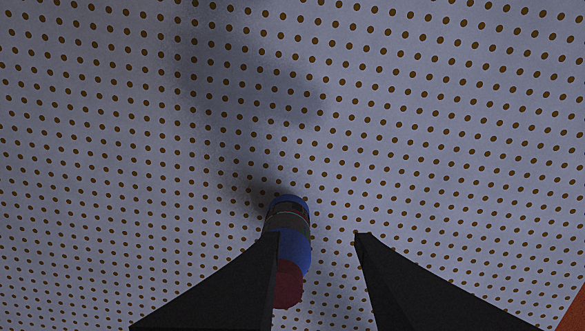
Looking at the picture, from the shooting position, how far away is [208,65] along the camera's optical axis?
22.7 cm

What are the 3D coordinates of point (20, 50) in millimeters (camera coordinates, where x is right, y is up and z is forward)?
(-237, 100, 229)

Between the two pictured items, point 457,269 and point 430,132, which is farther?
point 457,269

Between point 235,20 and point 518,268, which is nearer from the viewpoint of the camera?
point 235,20

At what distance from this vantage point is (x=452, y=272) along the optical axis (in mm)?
283

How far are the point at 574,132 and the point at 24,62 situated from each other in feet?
1.601

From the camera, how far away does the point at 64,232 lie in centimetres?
28.7

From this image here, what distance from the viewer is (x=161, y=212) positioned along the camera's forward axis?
0.900 feet

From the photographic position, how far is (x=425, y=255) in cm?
27.7

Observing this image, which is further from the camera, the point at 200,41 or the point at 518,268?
the point at 518,268

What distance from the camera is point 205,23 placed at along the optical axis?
0.710 ft

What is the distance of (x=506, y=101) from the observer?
0.740 ft

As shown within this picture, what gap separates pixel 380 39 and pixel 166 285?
0.337 meters

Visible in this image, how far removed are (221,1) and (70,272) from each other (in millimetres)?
337

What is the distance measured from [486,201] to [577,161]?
0.272 ft

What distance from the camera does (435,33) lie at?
212 mm

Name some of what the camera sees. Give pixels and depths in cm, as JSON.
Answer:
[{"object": "bottle", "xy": [292, 247], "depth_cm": 18.7}]

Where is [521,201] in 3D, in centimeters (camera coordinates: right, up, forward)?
(22.0, -3.4, 25.3)
